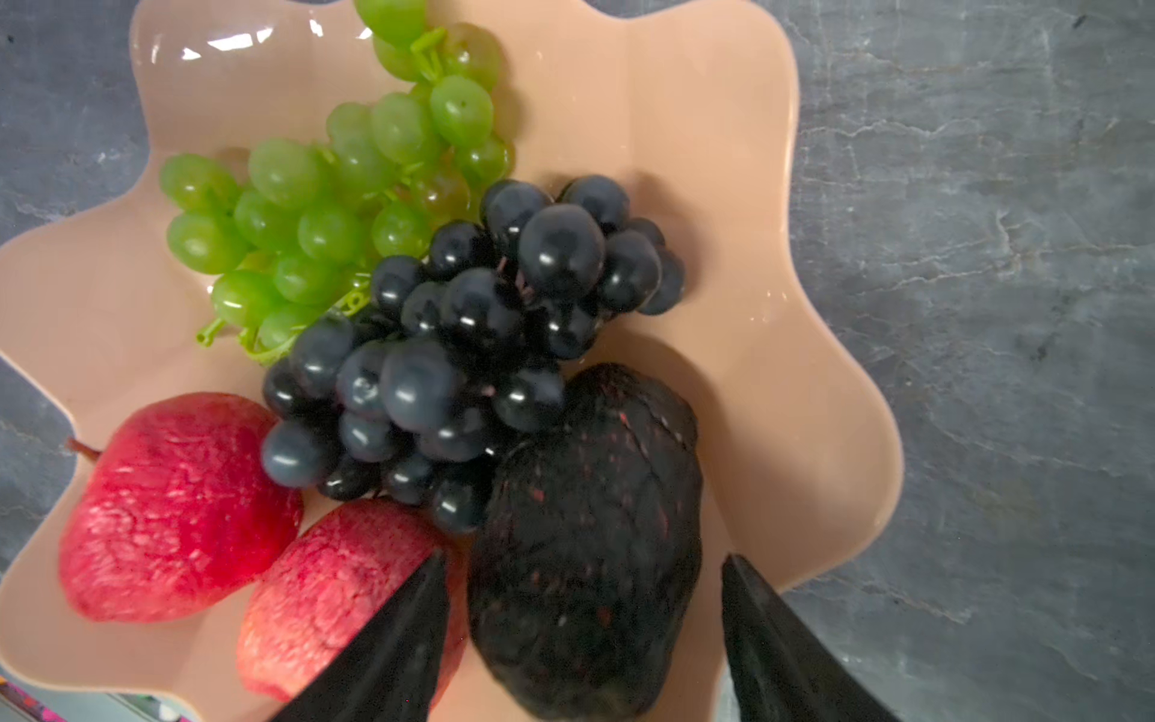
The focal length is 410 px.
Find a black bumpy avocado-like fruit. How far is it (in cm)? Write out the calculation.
Pixel: (587, 547)
Endpoints: (488, 512), (697, 578)
Size in the image = √((697 - 488)² + (578 - 512)²) = 219 px
Actual size ≈ 4.9 cm
Distance from the camera = focal length × actual size / size in the image = 410 × 4.9 / 219 = 9.2 cm
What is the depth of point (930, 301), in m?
0.147
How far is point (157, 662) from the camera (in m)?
0.123
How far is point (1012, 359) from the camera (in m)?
0.142
